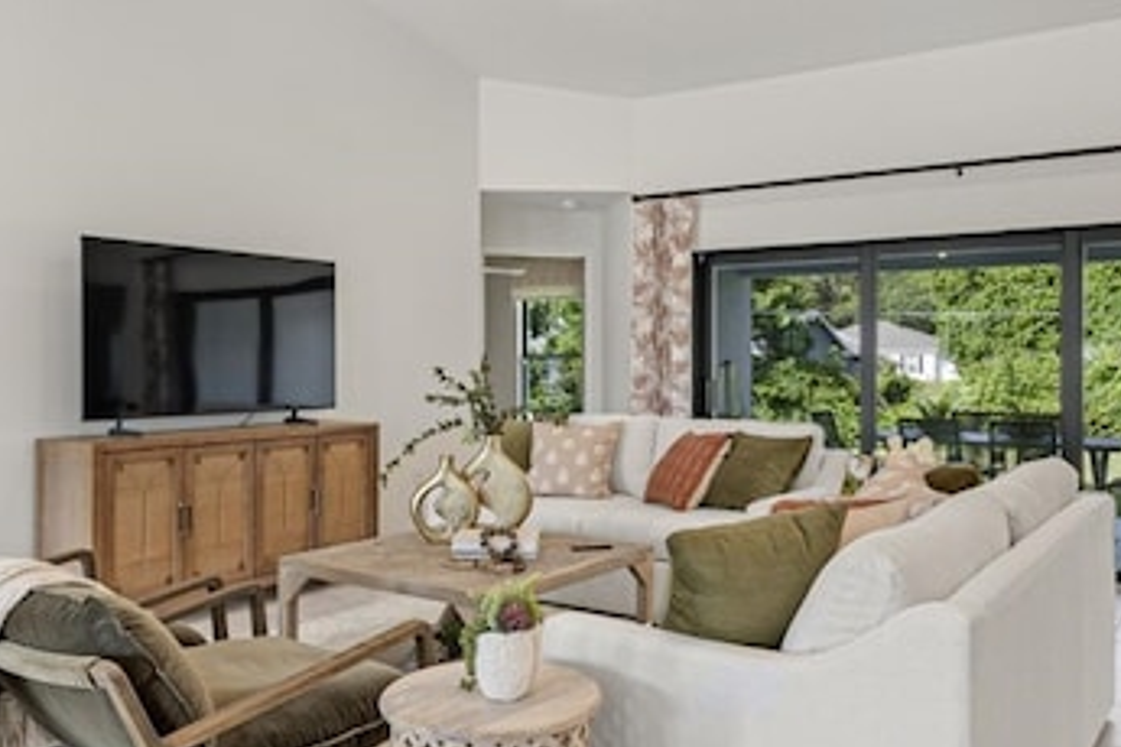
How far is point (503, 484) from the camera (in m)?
3.869
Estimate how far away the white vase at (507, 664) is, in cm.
204.5
